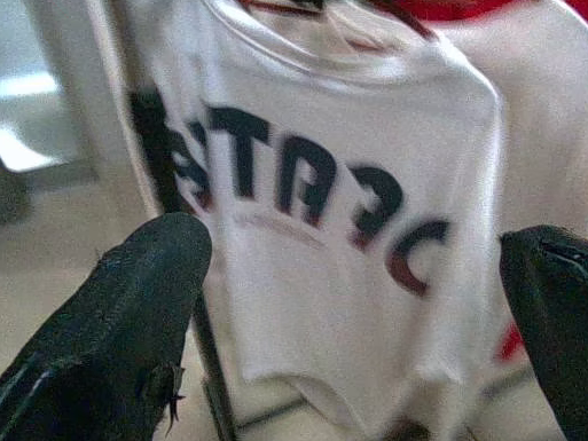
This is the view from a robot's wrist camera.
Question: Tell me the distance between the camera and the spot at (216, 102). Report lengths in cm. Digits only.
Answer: 42.7

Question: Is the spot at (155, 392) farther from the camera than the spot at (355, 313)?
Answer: No

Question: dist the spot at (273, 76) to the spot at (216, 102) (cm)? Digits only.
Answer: 6.6

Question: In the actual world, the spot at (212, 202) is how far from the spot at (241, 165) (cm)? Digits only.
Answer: 7.0

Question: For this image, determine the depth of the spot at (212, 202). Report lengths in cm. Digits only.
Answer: 52.5

